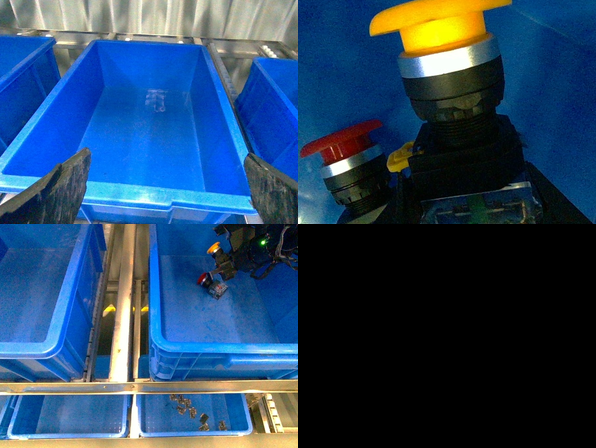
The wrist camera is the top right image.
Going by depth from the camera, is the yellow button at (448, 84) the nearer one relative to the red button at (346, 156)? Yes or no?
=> Yes
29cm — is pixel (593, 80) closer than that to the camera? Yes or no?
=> Yes
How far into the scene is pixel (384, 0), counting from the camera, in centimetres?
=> I'd say 16.1cm.
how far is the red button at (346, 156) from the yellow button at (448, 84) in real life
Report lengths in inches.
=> 2.9in or so.
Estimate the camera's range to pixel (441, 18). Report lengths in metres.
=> 0.065m from the camera.
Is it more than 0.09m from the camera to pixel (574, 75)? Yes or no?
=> Yes
